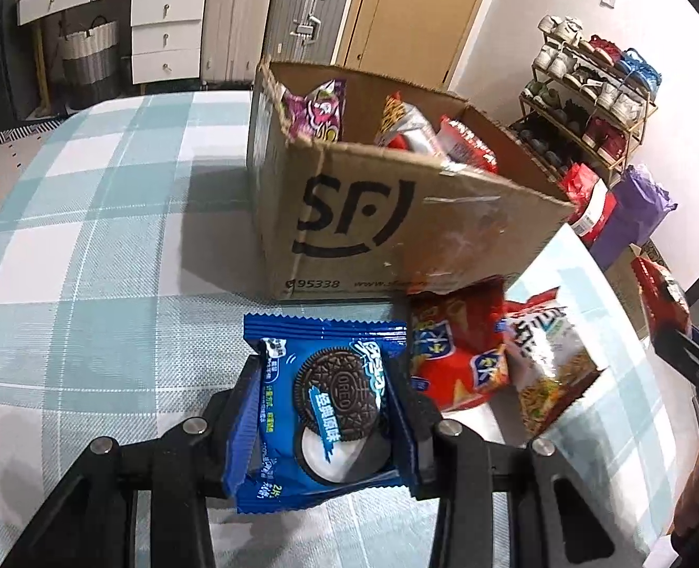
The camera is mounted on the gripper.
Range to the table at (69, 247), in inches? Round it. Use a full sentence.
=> The camera is separated from the table at (69, 247) by 6 in.
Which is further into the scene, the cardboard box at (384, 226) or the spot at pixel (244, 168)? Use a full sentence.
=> Of the cardboard box at (384, 226) and the spot at pixel (244, 168), the one sitting further away is the spot at pixel (244, 168).
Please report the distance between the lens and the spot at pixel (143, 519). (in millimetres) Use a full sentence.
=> Along the camera's viewing axis, the spot at pixel (143, 519) is 90 mm out.
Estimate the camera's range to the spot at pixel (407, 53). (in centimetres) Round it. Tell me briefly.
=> The depth of the spot at pixel (407, 53) is 181 cm.
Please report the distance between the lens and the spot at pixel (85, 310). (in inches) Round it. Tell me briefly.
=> The depth of the spot at pixel (85, 310) is 5 in.
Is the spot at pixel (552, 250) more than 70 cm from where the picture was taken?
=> No.
